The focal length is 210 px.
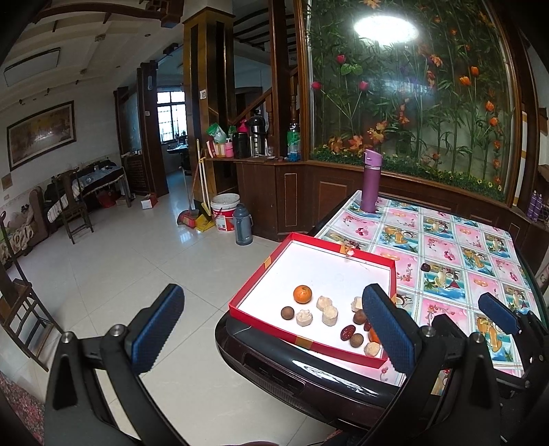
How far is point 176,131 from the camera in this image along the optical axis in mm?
4952

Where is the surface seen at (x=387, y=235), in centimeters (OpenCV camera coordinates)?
(34.5, 2.9, 56.2)

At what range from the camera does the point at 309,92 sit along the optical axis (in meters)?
1.392

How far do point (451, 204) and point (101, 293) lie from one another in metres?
2.775

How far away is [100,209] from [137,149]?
139.7 centimetres

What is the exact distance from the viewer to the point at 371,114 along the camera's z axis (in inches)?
49.19

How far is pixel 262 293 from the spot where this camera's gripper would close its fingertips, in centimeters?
26.0

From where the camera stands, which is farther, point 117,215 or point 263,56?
point 263,56

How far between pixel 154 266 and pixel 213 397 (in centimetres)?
125.9

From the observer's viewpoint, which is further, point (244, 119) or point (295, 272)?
point (244, 119)

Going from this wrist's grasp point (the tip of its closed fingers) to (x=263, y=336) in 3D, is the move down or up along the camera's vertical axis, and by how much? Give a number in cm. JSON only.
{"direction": "down", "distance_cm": 13.6}

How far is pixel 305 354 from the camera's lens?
0.867 ft

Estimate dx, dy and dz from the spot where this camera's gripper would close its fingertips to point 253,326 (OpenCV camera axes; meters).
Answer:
(-0.030, 0.127, 0.182)

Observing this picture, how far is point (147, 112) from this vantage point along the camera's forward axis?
8.736 ft

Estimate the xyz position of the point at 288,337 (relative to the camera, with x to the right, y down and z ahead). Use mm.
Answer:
(24, 164, 279)

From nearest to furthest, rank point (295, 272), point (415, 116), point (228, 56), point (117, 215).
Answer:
point (295, 272) → point (415, 116) → point (228, 56) → point (117, 215)

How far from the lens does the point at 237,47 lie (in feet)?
9.941

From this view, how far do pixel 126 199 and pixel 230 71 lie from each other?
264.1 cm

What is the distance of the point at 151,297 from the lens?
1.290 metres

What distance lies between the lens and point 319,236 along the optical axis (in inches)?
21.80

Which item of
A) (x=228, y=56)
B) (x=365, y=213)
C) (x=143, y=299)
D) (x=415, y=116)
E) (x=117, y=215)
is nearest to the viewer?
(x=365, y=213)

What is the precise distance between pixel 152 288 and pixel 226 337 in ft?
4.555

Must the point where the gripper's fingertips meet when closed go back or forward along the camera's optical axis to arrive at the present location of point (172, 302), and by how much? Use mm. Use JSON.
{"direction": "back", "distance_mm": 37}

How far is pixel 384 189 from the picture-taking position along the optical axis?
4.444 feet

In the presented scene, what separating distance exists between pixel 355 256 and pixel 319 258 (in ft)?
0.285

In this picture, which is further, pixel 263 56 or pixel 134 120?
pixel 263 56

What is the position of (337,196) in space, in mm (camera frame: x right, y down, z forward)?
(515, -232, 1592)
